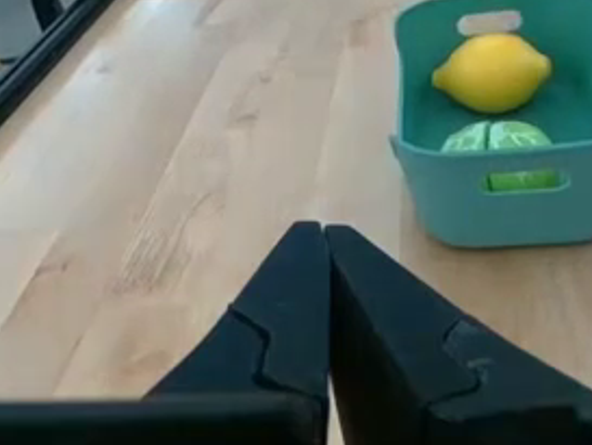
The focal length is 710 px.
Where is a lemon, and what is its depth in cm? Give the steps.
Position in the image: (493, 74)
Endpoints: (460, 47), (528, 101)
Size in pixels = sqrt((528 - 460)**2 + (101 - 47)**2) = 87 px
True size ~ 4.4 cm
Depth = focal length * true size / size in pixels = 710 * 4.4 / 87 = 35.9 cm
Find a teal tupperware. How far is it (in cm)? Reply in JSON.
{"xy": [590, 109], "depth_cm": 35.2}
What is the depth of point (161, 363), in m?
0.295
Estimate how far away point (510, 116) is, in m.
0.369
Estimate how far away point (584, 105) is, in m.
0.358
